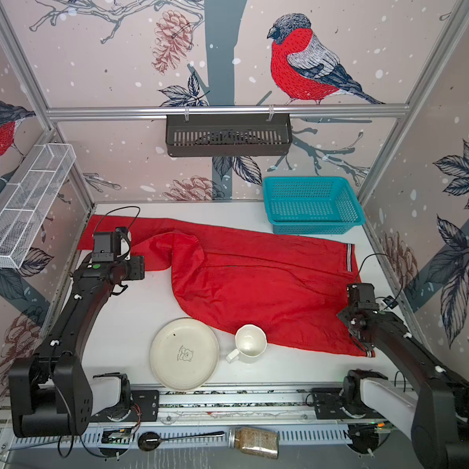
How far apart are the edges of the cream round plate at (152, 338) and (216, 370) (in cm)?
20.7
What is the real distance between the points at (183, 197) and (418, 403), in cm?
104.2
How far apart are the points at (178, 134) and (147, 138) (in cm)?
15.3
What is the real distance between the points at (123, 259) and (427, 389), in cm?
65.4
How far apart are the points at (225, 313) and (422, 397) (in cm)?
54.8
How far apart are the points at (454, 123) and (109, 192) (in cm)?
122.2
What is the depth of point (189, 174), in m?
1.208
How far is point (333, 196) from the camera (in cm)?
122.1
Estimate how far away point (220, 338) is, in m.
0.863
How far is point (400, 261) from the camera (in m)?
1.020
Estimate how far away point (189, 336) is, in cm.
87.8
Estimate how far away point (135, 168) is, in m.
1.174
